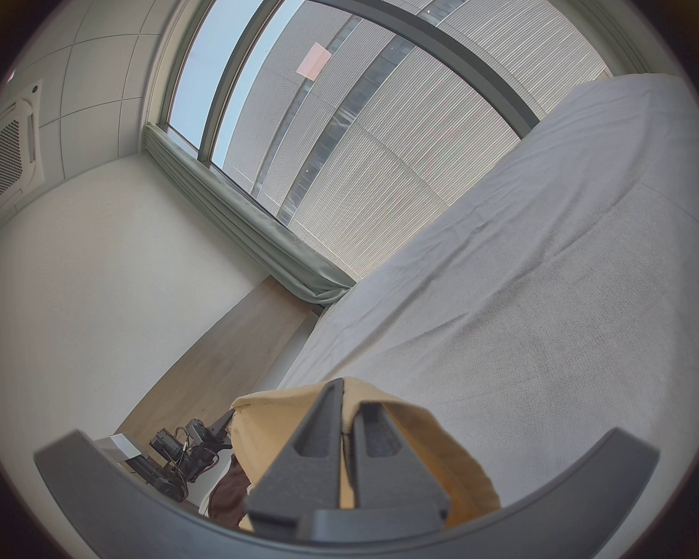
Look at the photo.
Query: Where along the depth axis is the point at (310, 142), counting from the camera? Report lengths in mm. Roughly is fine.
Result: Somewhere near 977 mm.
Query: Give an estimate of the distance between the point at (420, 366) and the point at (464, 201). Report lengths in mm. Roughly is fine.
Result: They're about 664 mm apart.
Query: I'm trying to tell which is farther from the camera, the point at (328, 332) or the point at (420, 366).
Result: The point at (328, 332) is further.
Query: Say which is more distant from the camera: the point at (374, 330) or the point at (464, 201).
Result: Probably the point at (464, 201).
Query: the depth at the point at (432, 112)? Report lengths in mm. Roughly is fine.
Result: About 720 mm.
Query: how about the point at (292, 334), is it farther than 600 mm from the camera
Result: Yes.
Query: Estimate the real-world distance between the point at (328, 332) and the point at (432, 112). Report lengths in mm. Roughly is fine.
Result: 1194 mm
